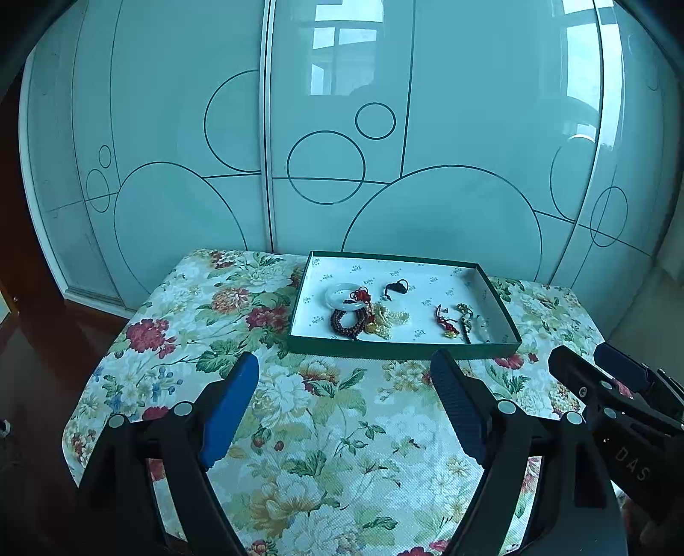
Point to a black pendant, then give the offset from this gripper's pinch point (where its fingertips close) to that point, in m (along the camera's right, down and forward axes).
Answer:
[396,288], offset (0.089, -0.031, 0.315)

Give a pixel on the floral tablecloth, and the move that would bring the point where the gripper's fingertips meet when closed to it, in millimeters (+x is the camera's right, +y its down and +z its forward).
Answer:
(325,428), offset (-21, 118, 122)

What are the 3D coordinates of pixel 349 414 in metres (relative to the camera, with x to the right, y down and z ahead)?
(0.005, 0.144, 0.269)

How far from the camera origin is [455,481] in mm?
199

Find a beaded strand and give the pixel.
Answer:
[468,321]

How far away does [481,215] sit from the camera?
1.574 ft

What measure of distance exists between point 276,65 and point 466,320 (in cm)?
56.1

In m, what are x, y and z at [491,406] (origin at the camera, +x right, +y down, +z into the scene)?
(0.050, 0.041, 0.072)

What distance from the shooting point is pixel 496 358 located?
1.093 feet

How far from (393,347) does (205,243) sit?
1.708ft

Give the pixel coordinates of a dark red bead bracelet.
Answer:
[346,322]

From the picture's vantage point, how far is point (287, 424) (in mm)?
253

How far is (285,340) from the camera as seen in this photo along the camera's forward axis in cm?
35.0

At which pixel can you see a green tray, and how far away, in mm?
[402,349], 316 mm

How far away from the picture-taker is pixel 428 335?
368mm

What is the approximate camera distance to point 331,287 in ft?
1.416

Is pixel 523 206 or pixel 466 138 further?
pixel 523 206

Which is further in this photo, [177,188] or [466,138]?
[177,188]

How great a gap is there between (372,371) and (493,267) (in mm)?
417

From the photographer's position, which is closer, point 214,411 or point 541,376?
point 214,411

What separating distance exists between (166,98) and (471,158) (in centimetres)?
65.3

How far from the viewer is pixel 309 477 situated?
0.677 feet

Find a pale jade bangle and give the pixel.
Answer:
(338, 296)
